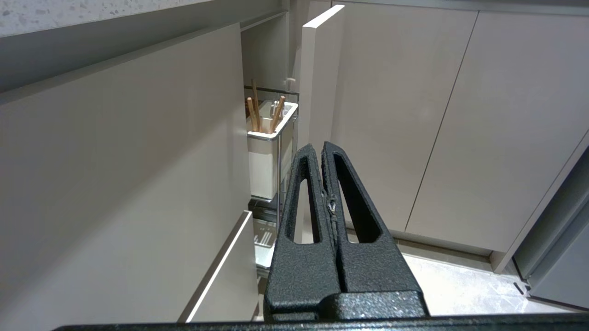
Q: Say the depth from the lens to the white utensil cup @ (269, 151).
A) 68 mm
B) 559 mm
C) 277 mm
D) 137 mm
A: B
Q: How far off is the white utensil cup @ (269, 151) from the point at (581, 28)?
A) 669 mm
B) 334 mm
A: A
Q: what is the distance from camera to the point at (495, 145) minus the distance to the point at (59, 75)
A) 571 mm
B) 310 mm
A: A
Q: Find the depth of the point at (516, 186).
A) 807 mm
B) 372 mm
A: A
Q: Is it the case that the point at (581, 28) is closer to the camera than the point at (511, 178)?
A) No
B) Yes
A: B
